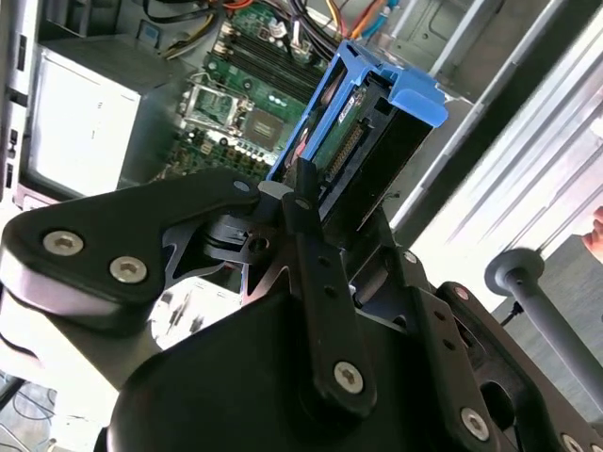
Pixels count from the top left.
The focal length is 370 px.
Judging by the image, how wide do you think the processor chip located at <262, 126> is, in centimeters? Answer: 4.2 centimeters
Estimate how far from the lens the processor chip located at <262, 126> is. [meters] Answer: 0.442 meters
